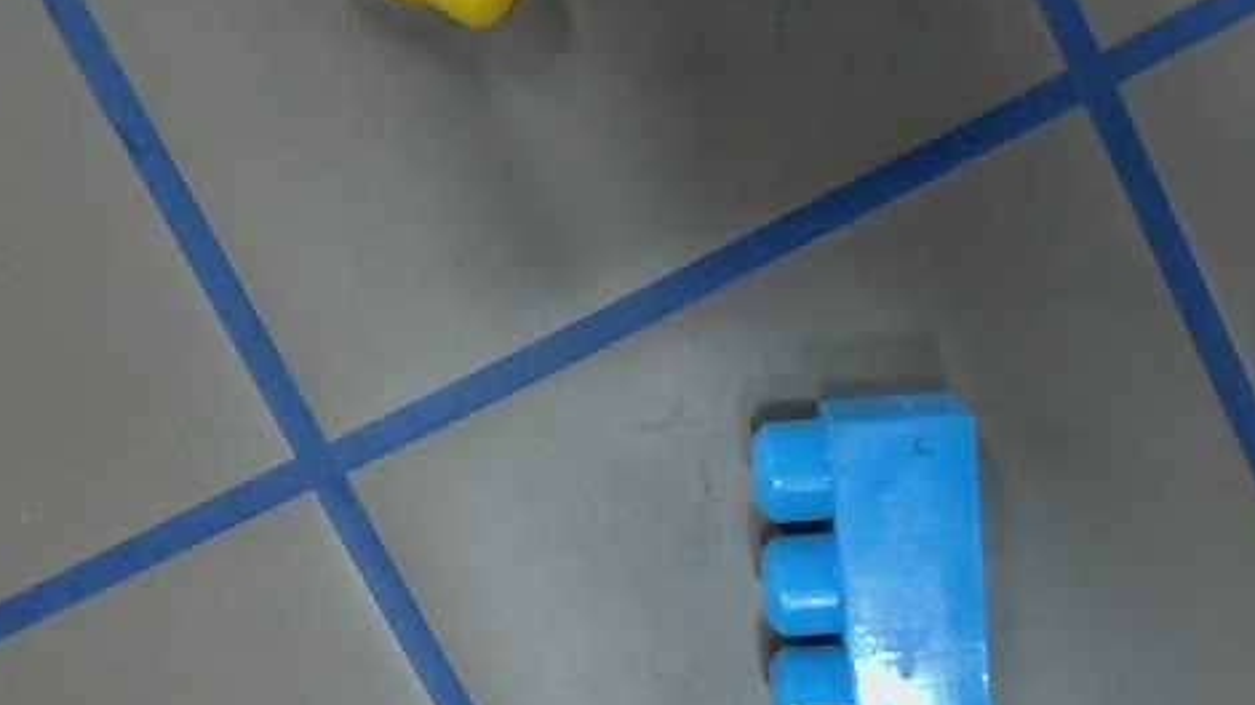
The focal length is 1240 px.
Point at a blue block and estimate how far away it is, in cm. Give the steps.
Pixel: (882, 599)
Edge pixels: (763, 592), (982, 576)
Apparent span = √((982 − 763)² + (592 − 576)²) = 220 px
Actual span ≈ 5.8 cm
Distance from the camera = focal length × actual span ÷ apparent span = 1240 × 5.8 ÷ 220 = 32.7 cm
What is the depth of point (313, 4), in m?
0.331
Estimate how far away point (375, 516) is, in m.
0.351
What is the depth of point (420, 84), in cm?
33.4
